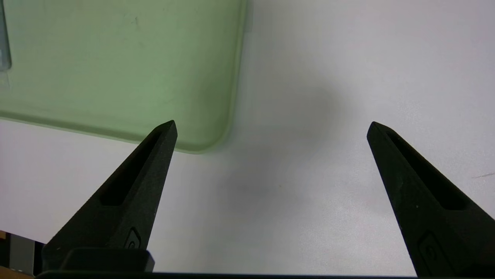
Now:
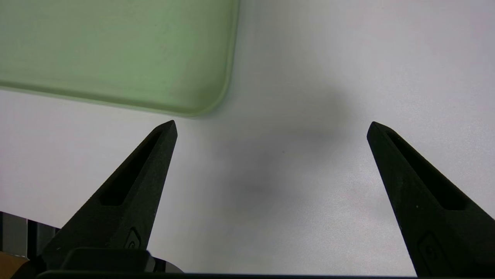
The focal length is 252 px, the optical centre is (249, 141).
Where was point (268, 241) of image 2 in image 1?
[267, 267]
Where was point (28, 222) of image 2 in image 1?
[35, 243]
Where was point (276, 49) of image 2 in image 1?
[274, 94]
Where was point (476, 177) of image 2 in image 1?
hidden
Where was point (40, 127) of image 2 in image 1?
[55, 157]
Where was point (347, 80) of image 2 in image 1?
[338, 123]
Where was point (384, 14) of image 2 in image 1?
[370, 67]
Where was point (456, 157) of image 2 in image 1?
hidden
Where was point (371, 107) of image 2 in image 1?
[359, 148]
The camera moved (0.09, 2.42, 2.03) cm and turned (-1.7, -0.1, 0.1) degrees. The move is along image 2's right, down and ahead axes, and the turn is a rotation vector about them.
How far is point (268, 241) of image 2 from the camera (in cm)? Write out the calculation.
In image 1: (267, 267)
Lens distortion: small
Without the rotation = (267, 267) rotated by (1.7, 0.1, -0.1) degrees = (267, 258)
Disparity in y = 258 - 241 = 17 px
Pixels from centre = 258 - 141 = 117 px
Depth = (focal length × move down - pixels from centre × move ahead) / disparity = (252 × 2.42 - 117 × 2.03) / 17 = (609.84 - 237.51) / 17 = 372.33 / 17 = 21.9 cm
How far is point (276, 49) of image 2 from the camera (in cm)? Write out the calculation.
In image 1: (274, 94)
Lens distortion: small
Without the rotation = (274, 94) rotated by (1.7, 0.1, -0.1) degrees = (275, 86)
Disparity in y = 86 - 49 = 37 px
Pixels from centre = 86 - 141 = -55 px
Depth = (focal length × move down - pixels from centre × move ahead) / disparity = (252 × 2.42 - (-55) × 2.03) / 37 = (609.84 - (-111.65)) / 37 = 721.49 / 37 = 19.5 cm
